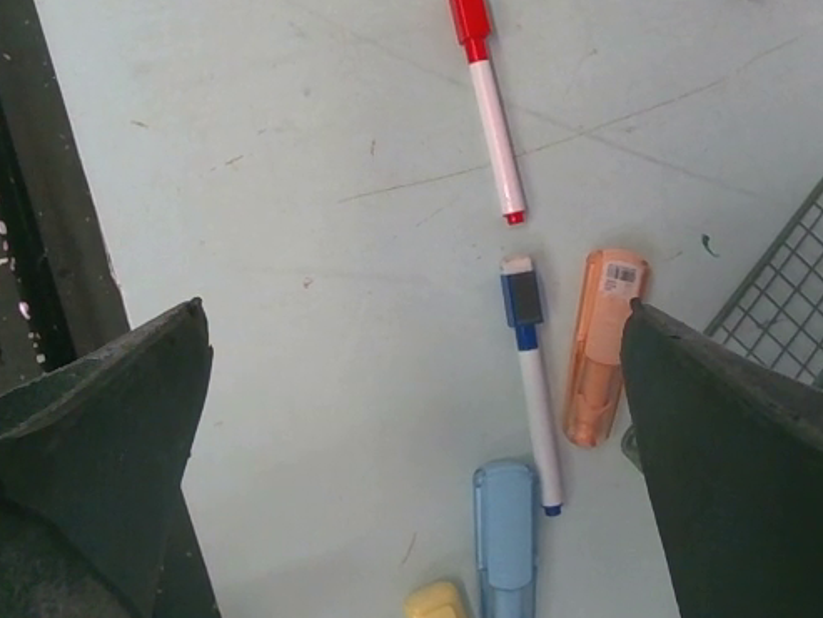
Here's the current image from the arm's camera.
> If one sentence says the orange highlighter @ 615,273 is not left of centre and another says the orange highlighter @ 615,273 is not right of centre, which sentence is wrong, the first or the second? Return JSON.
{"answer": "the second"}
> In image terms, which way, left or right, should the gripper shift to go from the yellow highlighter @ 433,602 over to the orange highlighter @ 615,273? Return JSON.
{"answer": "right"}
